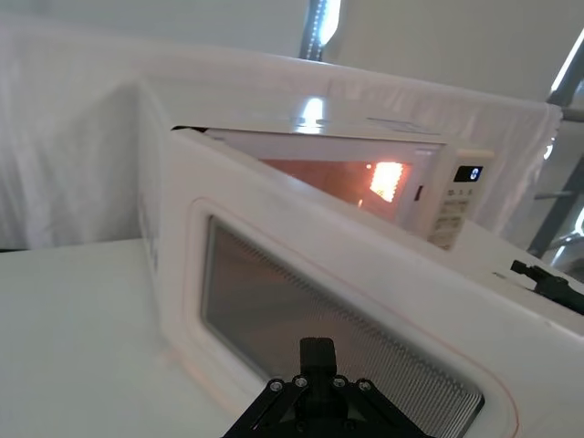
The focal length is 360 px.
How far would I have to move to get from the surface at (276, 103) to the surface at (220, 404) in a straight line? Approx. 37.0 cm
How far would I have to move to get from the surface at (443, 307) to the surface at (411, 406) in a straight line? Approx. 7.9 cm
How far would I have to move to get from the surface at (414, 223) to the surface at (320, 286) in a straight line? Approx. 30.9 cm
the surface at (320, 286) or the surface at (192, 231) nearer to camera The surface at (320, 286)
